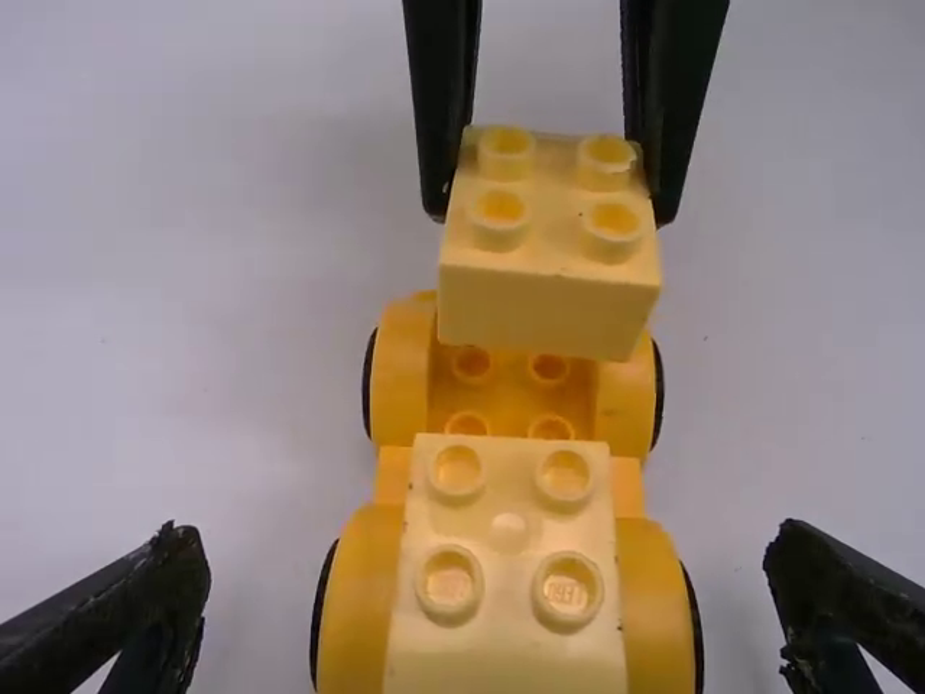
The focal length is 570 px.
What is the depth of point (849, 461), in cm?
13.2
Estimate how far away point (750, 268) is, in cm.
16.7
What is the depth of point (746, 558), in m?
0.119
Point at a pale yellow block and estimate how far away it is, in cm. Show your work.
Location: (506, 607)
Edge pixels: (399, 563), (614, 563)
Size in pixels = 614 - 399 = 215 px
Physical size ~ 3.1 cm
Depth = focal length * physical size / size in pixels = 570 * 3.1 / 215 = 8.2 cm
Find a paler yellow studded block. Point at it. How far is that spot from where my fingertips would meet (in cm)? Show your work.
Where the fingertips would meet: pixel (477, 557), depth ~ 9.5 cm
Paler yellow studded block: pixel (551, 268), depth ~ 8.1 cm
Forward = object depth - fingertip depth = 8.1 - 9.5 = -1.4 cm
Right of the fingertips ~ 1.0 cm
Down from the fingertips ~ -4.6 cm
Distance = sqrt(forward**2 + right**2 + down**2) = sqrt((-1.4)**2 + 1.0**2 + (-4.6)**2) = 4.9 cm
